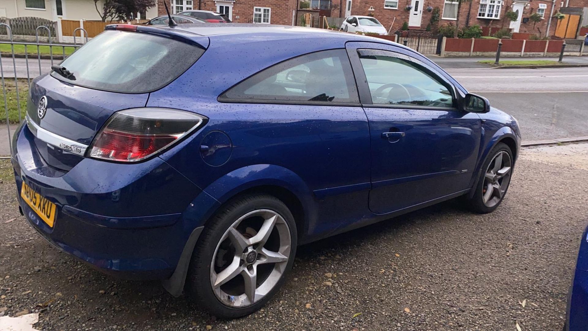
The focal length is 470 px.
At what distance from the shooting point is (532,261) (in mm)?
3916

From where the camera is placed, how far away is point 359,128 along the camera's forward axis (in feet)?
10.6

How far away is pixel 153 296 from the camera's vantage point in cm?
303

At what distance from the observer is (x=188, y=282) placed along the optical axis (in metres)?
2.64

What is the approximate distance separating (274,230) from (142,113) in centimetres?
112

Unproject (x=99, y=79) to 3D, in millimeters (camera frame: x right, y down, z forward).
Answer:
(-1128, -496, 2705)

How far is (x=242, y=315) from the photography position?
9.41 ft

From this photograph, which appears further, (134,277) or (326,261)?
(326,261)

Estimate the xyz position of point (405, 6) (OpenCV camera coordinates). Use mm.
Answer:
(9282, -13168, 38688)

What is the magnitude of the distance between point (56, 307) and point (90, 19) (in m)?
31.5

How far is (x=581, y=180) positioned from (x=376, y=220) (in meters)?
4.24

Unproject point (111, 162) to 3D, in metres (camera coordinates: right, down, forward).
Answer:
(-0.91, -0.01, 2.32)

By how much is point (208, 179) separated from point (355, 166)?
1.18m

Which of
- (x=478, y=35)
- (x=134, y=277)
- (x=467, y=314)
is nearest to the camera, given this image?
(x=134, y=277)

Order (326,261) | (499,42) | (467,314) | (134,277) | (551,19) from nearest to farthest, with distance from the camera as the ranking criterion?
(134,277) → (467,314) → (326,261) → (499,42) → (551,19)

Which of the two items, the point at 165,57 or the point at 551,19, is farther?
the point at 551,19

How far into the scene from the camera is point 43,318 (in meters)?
2.74

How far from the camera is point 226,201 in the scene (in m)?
2.60

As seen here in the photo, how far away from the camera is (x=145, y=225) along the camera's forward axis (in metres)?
2.37

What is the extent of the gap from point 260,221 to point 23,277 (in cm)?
167

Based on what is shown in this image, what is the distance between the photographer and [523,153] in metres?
7.62

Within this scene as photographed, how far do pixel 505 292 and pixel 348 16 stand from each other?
38.2m

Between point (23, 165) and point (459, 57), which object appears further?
point (459, 57)
